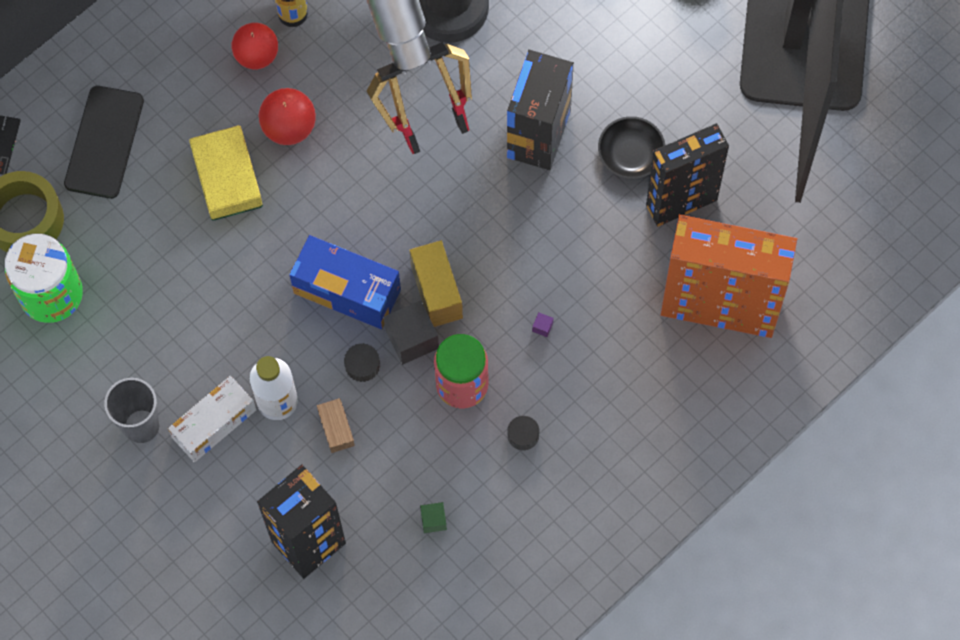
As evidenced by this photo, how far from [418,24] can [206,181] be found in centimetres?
50.3

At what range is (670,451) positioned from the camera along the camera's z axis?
10.784 ft

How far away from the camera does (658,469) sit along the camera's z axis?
129.09 inches

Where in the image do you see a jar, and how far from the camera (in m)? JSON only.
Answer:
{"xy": [461, 371], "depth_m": 3.204}

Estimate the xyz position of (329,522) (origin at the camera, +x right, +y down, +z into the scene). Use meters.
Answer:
(-0.188, 0.253, 3.106)

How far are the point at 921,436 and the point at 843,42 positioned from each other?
828 millimetres

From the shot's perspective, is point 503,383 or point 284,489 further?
point 503,383

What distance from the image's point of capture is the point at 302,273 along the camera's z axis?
3.297m

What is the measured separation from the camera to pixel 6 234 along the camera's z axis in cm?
334.7

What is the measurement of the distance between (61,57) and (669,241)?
89.1 cm

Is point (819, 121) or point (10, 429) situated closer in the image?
point (819, 121)

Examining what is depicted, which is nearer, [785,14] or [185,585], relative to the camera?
[185,585]

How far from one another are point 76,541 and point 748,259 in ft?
3.113

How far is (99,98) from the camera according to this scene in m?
3.456

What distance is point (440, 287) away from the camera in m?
3.297

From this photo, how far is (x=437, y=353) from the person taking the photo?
3.212 meters

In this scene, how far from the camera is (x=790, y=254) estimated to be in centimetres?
314.3

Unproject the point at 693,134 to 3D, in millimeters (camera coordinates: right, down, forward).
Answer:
(278, -241, 3230)
